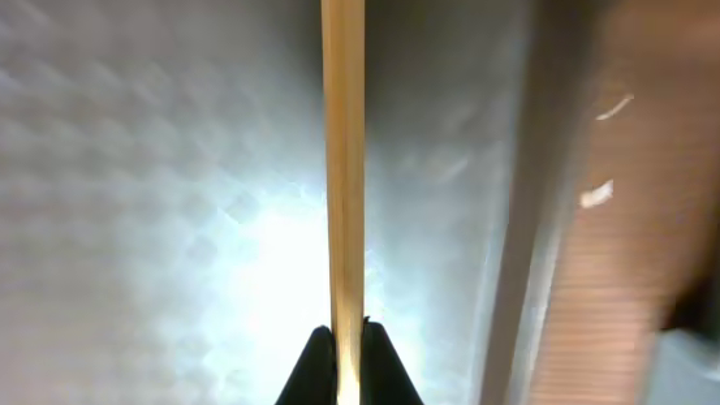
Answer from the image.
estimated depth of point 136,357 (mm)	183
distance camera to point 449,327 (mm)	176
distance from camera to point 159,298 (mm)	172
